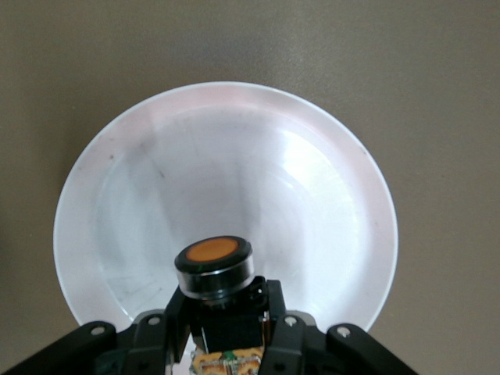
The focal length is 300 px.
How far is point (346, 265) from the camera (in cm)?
17.6
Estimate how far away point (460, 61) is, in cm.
16.0
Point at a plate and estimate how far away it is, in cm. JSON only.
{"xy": [204, 160], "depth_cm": 16.1}
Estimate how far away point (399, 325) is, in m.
0.20
